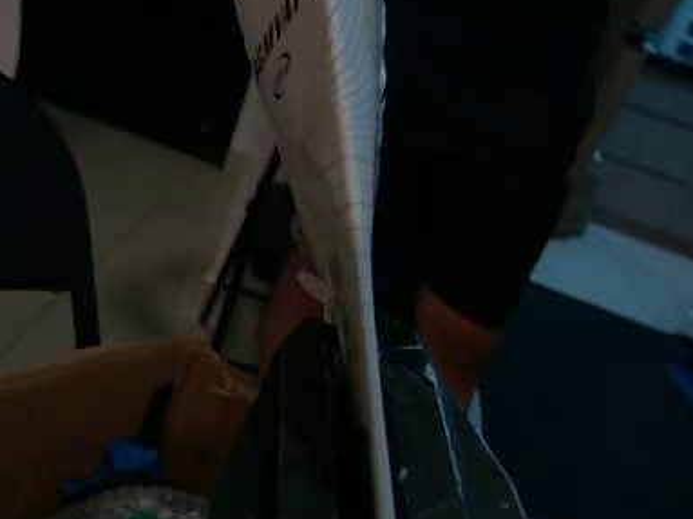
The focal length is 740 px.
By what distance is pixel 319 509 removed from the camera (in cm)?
6.9

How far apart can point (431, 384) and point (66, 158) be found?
1.952ft

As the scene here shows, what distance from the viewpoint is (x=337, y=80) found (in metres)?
0.08

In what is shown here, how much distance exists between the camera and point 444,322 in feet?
3.28

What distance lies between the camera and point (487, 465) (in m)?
0.07

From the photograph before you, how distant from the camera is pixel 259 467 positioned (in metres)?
0.07

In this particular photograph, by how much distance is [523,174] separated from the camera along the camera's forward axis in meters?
0.92

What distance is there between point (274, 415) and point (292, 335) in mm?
12

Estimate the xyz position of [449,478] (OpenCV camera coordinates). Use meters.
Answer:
(0.010, 0.021, 0.073)

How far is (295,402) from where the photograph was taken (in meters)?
0.08

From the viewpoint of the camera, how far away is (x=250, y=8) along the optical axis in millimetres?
106

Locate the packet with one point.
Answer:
[324,56]

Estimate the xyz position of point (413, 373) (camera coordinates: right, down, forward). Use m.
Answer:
(0.007, 0.012, 0.084)

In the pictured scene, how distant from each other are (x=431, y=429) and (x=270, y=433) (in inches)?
0.65
